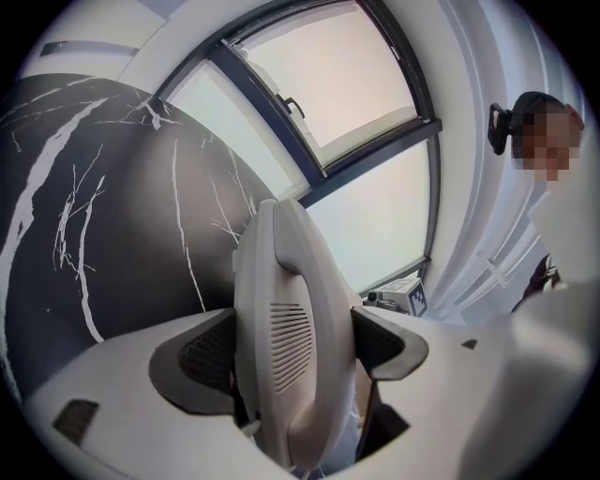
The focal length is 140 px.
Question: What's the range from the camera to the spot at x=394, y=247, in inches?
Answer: 51.4

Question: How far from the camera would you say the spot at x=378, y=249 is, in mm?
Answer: 1279

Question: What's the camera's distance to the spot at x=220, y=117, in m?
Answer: 0.500

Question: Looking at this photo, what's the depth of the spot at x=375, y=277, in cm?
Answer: 162.9

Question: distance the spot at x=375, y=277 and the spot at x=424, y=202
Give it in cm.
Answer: 103.9

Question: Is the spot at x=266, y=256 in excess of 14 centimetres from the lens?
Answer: No.

